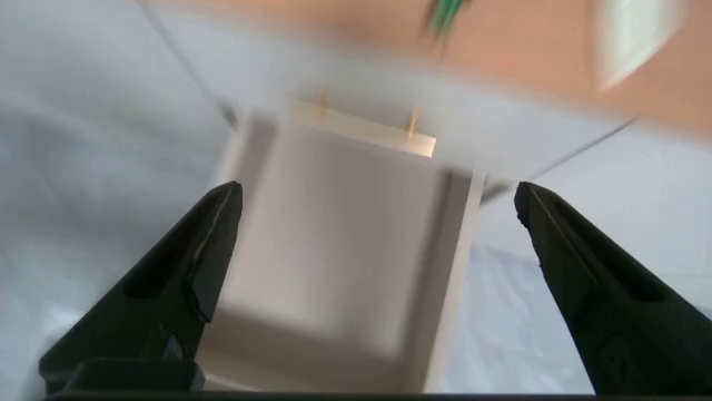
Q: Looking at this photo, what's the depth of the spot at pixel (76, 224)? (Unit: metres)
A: 0.969 metres.
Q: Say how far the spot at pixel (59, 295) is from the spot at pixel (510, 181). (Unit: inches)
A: 44.2 inches.
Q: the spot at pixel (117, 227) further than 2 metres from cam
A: No.
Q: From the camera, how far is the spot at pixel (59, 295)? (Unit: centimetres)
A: 94.7 centimetres.
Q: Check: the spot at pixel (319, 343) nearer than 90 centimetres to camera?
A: Yes.
